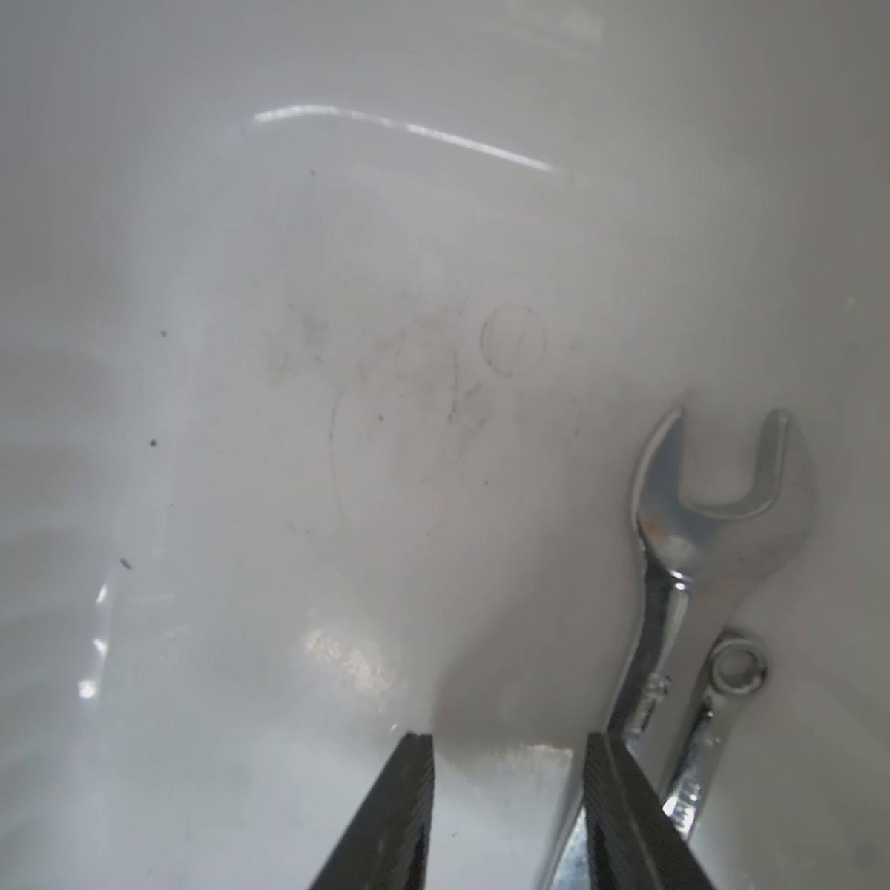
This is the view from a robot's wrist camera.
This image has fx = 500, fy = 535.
Prompt: Give me the depth of the long silver open-ended wrench. Tell me briefly.
Response: It's about 9.8 cm away.

Prompt: Distance the end effector must still advance to come level with the faint moulded circle? Tell me briefly.
Response: Close to 2.6 cm.

Prompt: Gripper-frame vertical error to the faint moulded circle? Tell me briefly.
Response: 6.6 cm up.

Prompt: Is the gripper more to the left than the long silver open-ended wrench is? Answer yes or no.
Response: Yes.

Prompt: what sideways move puts the gripper in line with the faint moulded circle? Tell me briefly.
Response: Just about 0.1 cm to the left.

